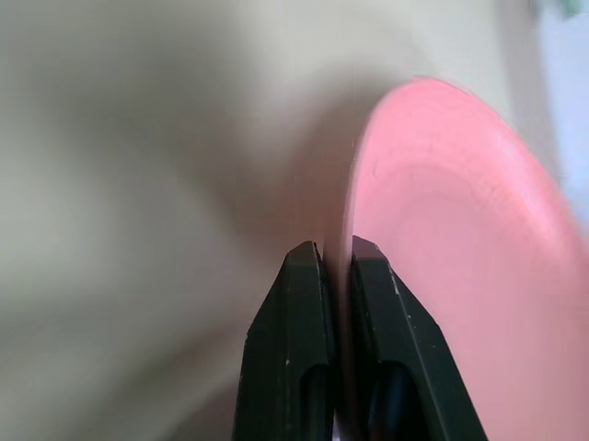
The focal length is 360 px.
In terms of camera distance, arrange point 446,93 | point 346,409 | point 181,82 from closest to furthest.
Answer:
point 346,409, point 181,82, point 446,93

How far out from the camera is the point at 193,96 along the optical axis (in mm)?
121

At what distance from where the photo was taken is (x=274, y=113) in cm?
14.6

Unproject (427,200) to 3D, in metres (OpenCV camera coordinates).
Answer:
(0.060, -0.009, 0.159)

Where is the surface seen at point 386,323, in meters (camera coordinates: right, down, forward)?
(0.017, 0.018, 0.064)

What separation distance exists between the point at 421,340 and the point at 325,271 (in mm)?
24

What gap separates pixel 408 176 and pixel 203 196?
85mm

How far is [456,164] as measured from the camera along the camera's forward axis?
0.178 m

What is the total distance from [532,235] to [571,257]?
0.026 metres

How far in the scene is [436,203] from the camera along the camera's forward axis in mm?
163

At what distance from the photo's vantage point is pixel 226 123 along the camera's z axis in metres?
0.129

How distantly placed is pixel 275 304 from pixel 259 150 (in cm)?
8.2

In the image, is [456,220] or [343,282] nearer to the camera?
[343,282]

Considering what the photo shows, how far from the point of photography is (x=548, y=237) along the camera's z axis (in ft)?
0.688

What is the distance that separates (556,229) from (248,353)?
0.220 meters

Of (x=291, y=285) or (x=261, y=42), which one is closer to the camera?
(x=291, y=285)

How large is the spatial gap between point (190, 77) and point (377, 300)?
97 millimetres

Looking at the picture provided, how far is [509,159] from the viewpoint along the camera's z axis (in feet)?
0.649

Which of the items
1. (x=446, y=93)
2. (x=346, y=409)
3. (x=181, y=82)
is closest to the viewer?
(x=346, y=409)

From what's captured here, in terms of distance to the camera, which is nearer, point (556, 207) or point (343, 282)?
point (343, 282)

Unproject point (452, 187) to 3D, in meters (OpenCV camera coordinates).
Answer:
(0.077, -0.016, 0.173)

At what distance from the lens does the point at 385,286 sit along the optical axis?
2.75 inches

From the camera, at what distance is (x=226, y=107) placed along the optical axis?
0.130 metres
